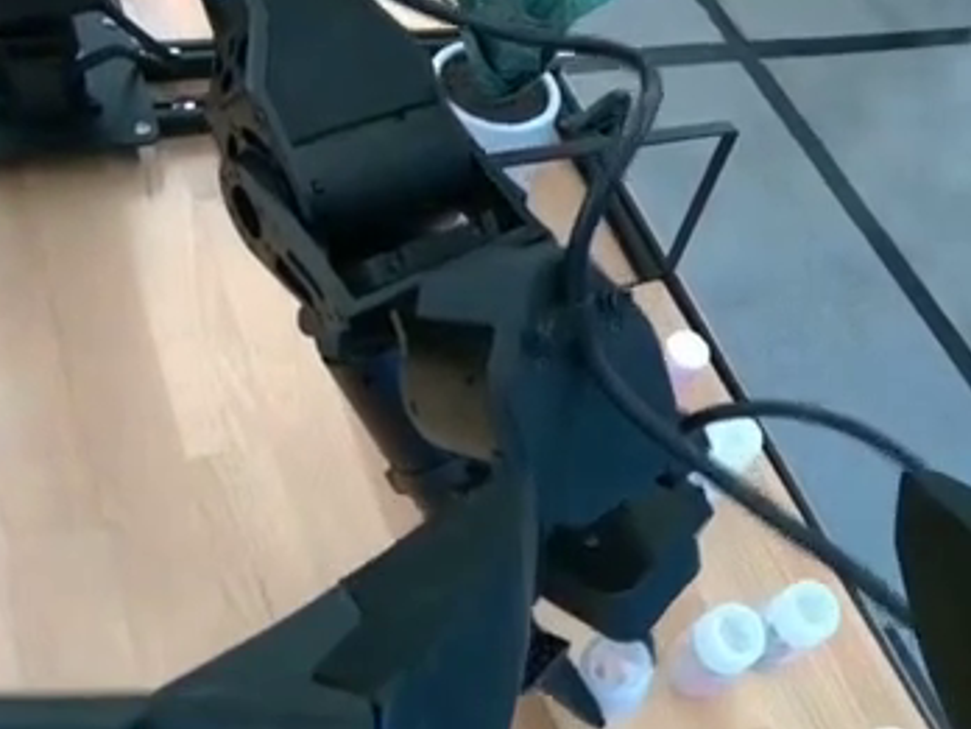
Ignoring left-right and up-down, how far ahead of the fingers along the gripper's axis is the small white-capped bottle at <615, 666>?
~229 millimeters
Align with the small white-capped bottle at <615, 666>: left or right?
left
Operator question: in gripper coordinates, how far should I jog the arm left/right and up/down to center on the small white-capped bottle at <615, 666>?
left 11 millimeters, down 209 millimeters
